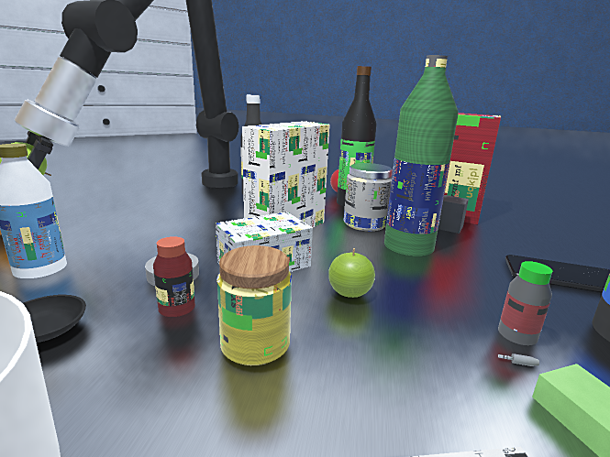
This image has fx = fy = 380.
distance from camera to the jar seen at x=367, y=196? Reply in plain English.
About 69.5 centimeters.
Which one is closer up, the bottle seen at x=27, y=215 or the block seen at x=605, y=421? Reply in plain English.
The block is closest.
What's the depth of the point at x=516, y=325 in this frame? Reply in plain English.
41.5 centimeters, roughly.
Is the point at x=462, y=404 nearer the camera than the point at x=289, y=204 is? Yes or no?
yes
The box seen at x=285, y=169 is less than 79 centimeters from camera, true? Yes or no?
yes
